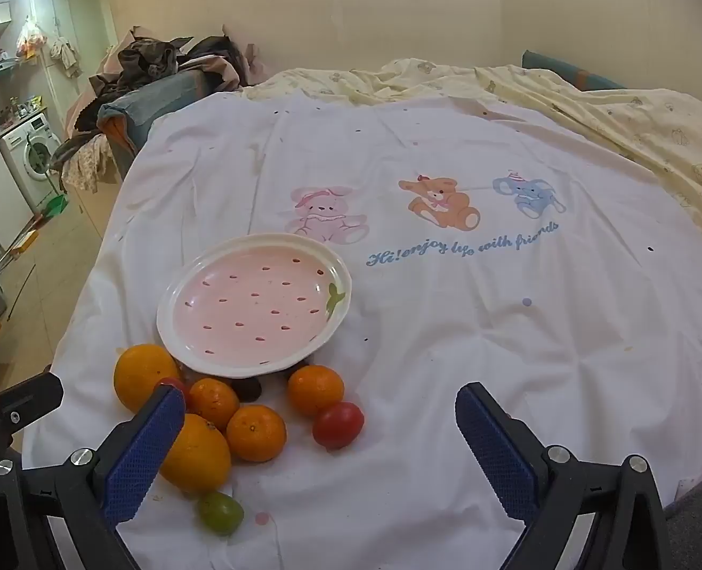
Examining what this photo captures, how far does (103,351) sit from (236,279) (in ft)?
0.573

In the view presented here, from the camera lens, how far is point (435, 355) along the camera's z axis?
27.8 centimetres

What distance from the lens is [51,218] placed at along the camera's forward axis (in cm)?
165.8

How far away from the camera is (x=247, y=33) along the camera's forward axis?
113.5cm

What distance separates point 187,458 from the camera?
0.171 m

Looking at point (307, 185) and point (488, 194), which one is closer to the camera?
point (488, 194)

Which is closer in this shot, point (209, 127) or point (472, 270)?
point (472, 270)

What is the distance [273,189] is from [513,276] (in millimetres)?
361

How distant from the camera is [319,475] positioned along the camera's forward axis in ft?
0.655

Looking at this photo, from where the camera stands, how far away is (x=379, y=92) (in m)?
0.937

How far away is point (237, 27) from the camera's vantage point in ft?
3.636

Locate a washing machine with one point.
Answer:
[33, 155]

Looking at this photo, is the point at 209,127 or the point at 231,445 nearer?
the point at 231,445

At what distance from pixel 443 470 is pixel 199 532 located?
0.577 feet

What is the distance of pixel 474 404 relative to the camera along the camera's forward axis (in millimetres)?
97

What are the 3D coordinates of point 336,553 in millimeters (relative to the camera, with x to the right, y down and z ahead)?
(-4, 164, 152)

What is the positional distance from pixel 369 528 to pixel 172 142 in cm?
68.4

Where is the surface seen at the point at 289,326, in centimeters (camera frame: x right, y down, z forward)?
(-5.9, 4.1, 31.5)
